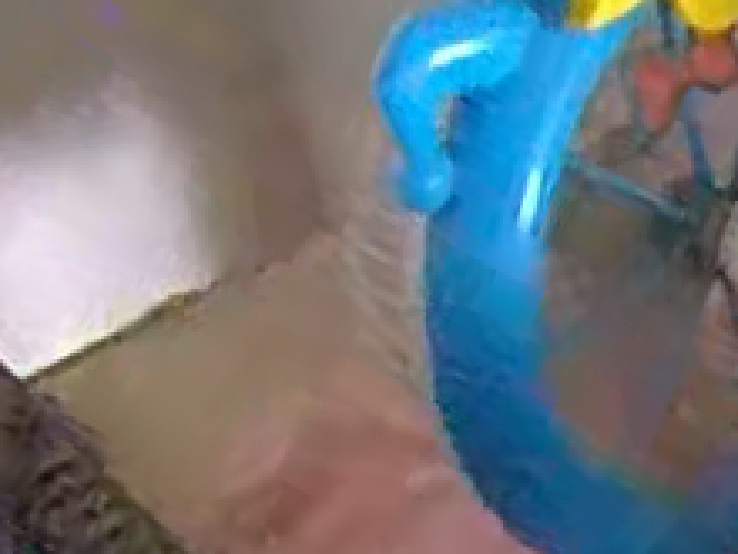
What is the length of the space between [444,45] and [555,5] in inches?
1.33

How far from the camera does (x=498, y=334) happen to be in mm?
601

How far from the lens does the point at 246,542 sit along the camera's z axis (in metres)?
0.731

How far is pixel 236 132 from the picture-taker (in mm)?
1279

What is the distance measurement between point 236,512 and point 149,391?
0.479 ft

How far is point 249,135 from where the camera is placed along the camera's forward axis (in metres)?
1.285

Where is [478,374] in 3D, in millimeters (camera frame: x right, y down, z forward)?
(33, 30, 604)

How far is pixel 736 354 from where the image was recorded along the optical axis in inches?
26.51

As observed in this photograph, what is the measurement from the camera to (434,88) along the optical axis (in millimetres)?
563

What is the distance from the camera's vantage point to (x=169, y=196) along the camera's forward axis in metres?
1.274

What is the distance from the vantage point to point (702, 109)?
2.086ft

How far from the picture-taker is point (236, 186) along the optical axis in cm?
130.1

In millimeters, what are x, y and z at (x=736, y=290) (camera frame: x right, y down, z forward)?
(125, 5, 662)

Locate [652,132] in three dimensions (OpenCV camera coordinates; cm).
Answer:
(9.2, -4.7, 63.5)

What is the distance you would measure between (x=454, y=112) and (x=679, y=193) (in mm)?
112
